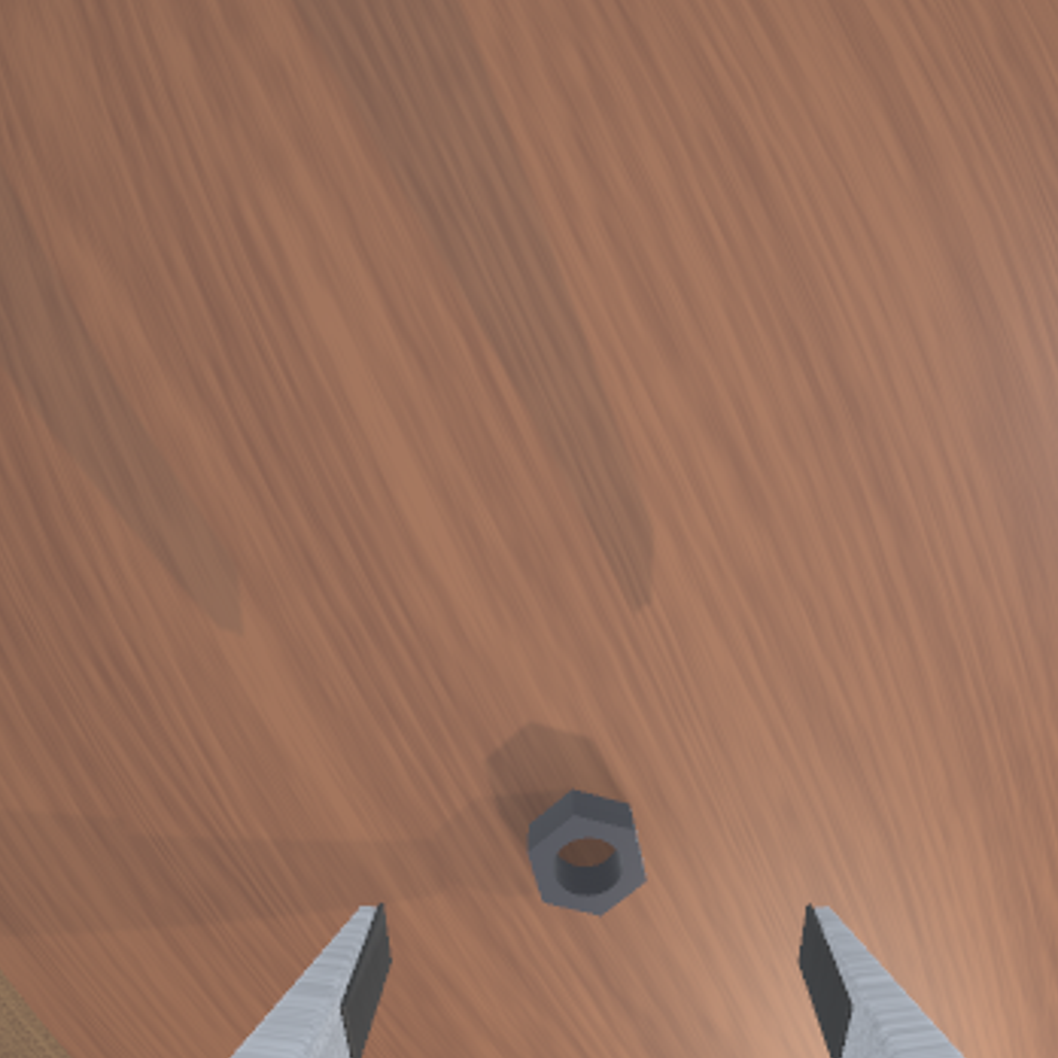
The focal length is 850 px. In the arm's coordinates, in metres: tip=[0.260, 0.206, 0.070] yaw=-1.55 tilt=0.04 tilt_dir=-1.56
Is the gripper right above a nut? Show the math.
Nut: at (585, 880)
Spot straight below the gripper: (586, 832)
Gap right in the image ≈ 0.000 m
Gap up in the image ≈ -0.010 m
Image right, in the arm's axes = (cos(yaw), sin(yaw)) = (cos(-1.55), sin(-1.55)) = (0.021, -1.000)
Image up, in the arm's axes = (-sin(yaw), cos(yaw)) = (1.000, 0.021)
Move = gap right · image right + gap up · image up = 0.000 · (0.021, -1.000) + (-0.010) · (1.000, 0.021) = (-0.010, 0.000) m
Goal = tip + move = (0.260, 0.206) + (-0.010, 0.000) = (0.250, 0.206) m
Distance to move = √((-0.010)² + 0.000²) = 0.010 m
Lined up (within 0.02 m)? 0.010 < 0.02, so yes
